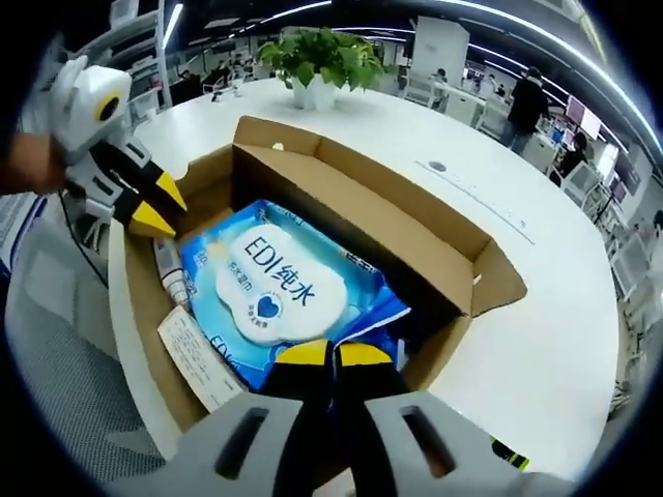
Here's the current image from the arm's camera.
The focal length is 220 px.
Check whether the distance from the camera to pixel (232, 71) exceeds 75 inches. (Y/N) Answer: Y.
Tell me which of pixel (176, 237) and pixel (233, 221) sits nearer to the lens. Answer: Pixel (233, 221).
Please estimate how far pixel (282, 317) lies from pixel (233, 221). Use inches. Answer: ~4.3 inches.
Which is the far one, pixel (282, 317) or pixel (206, 194)? Answer: Pixel (206, 194).
What depth would a depth sensor at the camera report for pixel (190, 84)? Use inches. Answer: ~64.4 inches.
